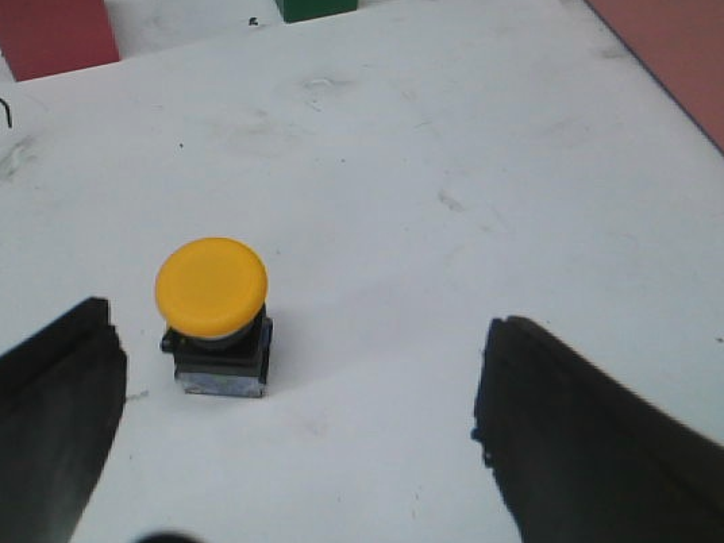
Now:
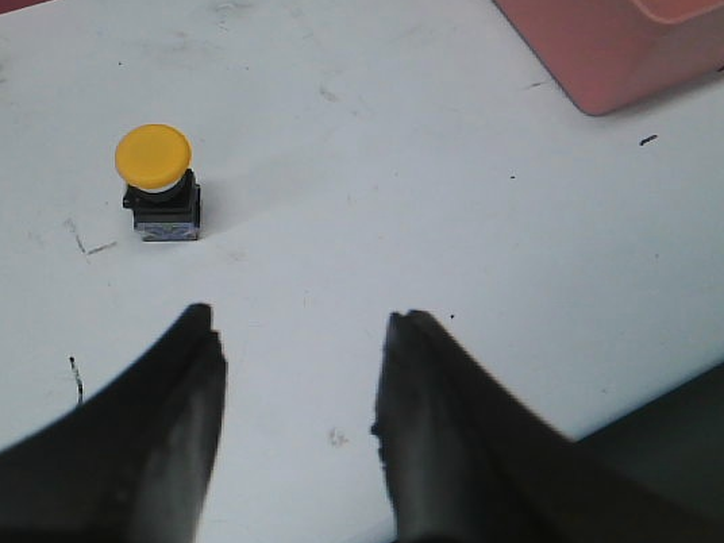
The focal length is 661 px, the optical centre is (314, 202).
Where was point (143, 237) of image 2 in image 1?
[186, 387]
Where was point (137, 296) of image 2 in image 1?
[166, 487]
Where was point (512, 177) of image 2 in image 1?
[723, 342]
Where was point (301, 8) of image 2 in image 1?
[414, 89]
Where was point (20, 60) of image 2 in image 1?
[58, 133]
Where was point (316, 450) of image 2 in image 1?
out of view
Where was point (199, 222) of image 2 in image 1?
[266, 374]
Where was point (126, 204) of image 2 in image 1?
[165, 347]
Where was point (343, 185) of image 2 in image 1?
[473, 334]
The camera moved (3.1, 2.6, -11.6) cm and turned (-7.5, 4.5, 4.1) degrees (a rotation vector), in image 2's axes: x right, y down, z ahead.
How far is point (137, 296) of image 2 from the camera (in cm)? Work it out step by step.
Match in image 1: (166, 487)
Lens distortion: small
With the camera's turn undone = (166, 487) rotated by (7.5, -4.5, -4.1) degrees = (136, 405)
Shift in y = 405 - 296 = 109 px
Pixels from centre = 405 - 202 = 203 px
Depth = (focal length × move down - pixels from centre × move ahead) / shift = (661 × 2.6 - 203 × (-11.6)) / 109 = (1718.6 - (-2354.8)) / 109 = 4073.4 / 109 = 37.4 cm
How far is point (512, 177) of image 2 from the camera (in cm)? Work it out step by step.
Match in image 1: (723, 342)
Lens distortion: small
With the camera's turn undone = (723, 342) rotated by (7.5, -4.5, -4.1) degrees = (654, 224)
Shift in x = 654 - 512 = 142 px
Pixels from centre = 654 - 314 = 340 px
Depth = (focal length × move right - pixels from centre × move ahead) / shift = (661 × 3.1 - 340 × (-11.6)) / 142 = (2049.1 - (-3944)) / 142 = 5993.1 / 142 = 42.2 cm
